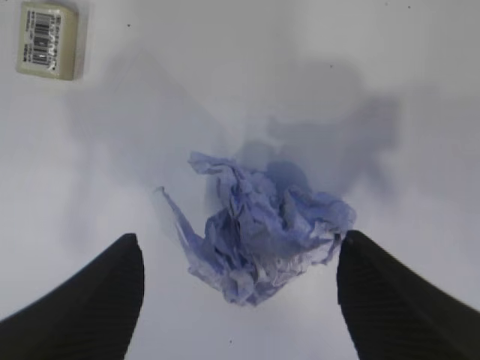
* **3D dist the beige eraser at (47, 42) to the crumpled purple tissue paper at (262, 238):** 13 cm.
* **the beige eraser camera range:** 17 cm.
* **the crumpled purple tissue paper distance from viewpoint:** 13 cm.
